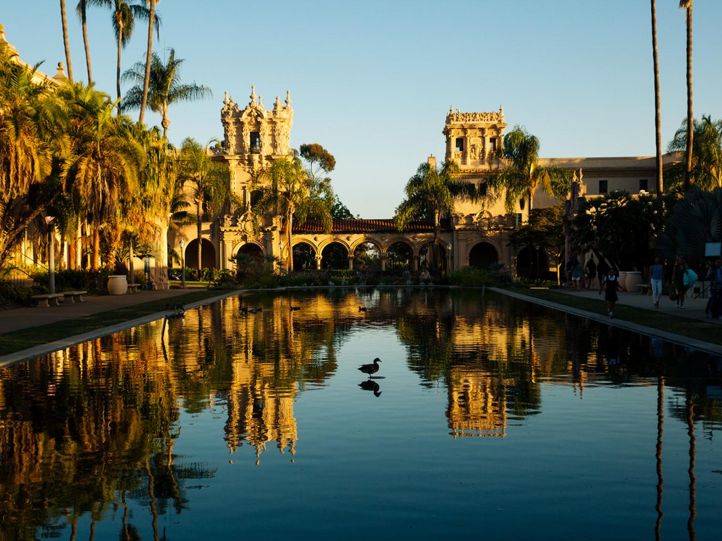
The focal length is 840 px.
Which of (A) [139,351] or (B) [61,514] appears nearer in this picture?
(B) [61,514]

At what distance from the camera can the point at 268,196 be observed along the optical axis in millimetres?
61136

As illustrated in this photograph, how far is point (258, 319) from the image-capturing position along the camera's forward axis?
79.1 feet

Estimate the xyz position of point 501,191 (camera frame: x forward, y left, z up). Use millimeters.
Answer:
(66902, -11067, 6283)

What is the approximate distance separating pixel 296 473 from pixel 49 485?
193 centimetres

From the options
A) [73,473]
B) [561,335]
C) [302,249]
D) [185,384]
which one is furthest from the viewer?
[302,249]

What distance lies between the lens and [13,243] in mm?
31145

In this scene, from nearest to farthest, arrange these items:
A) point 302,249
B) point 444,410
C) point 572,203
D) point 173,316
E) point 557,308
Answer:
point 444,410
point 173,316
point 557,308
point 572,203
point 302,249

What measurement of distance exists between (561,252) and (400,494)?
57.7 meters

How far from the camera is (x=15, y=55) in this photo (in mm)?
30105

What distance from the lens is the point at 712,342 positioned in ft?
53.5

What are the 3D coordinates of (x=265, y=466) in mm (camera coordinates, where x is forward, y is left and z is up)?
(7095, 803, -1654)

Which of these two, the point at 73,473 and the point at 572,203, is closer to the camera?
the point at 73,473

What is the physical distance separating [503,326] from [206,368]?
10.0 meters

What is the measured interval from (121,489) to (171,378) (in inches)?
231

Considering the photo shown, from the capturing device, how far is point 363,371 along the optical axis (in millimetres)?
12455

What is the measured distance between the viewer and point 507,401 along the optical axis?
1025cm

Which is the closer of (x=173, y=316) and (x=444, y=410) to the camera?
(x=444, y=410)

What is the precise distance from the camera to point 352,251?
225 feet

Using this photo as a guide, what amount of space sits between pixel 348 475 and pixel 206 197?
55859mm

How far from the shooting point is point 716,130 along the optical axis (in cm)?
5767

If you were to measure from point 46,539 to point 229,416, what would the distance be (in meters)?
4.04

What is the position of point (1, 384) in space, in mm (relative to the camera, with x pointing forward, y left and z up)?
(11693, 5002, -1587)
